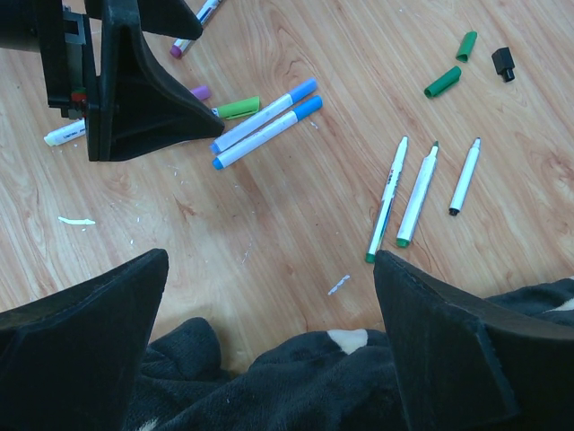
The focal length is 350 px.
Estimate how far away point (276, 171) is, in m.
0.337
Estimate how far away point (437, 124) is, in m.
0.353
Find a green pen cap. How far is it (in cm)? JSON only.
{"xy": [467, 44], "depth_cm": 35.9}
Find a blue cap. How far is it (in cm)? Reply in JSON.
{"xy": [314, 103], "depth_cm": 34.0}
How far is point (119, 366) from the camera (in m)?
0.108
